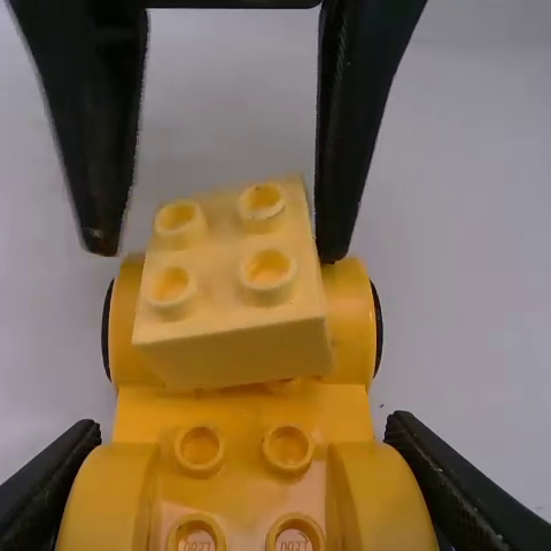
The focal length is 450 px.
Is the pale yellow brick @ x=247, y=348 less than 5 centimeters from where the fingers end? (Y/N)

Y

